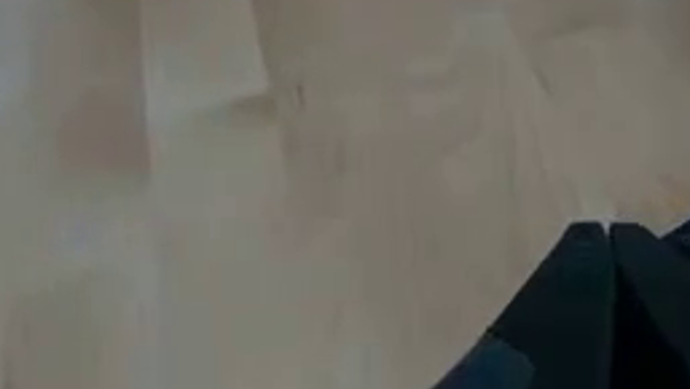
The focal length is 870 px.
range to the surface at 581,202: 25 cm.
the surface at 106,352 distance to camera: 26 cm.
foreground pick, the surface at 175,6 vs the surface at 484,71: The surface at 484,71.
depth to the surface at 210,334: 26 cm.
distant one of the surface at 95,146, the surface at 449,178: The surface at 95,146.
